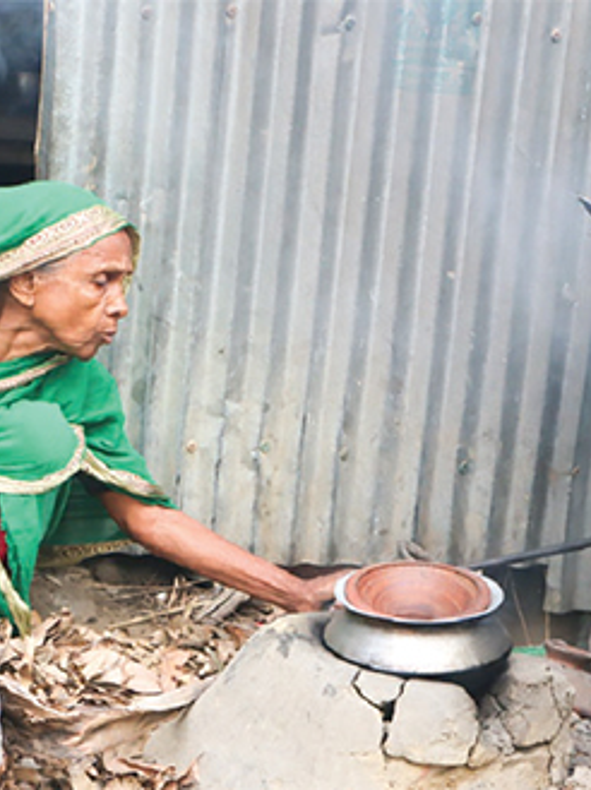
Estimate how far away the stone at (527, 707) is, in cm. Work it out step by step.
Endpoints: (559, 664), (511, 747)
True size ≈ 21.5 cm
Size in pixels = √((559 − 511)² + (747 − 664)²) = 96 px
Focal length ≈ 1380 px
Depth = focal length × true size / size in pixels = 1380 × 21.5 / 96 = 309.1 cm
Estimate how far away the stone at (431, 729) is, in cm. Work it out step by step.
Endpoints: (385, 729), (479, 729)
True size ≈ 20.2 cm
Size in pixels = 479 − 385 = 94 px
Depth = focal length × true size / size in pixels = 1380 × 20.2 / 94 = 296.6 cm
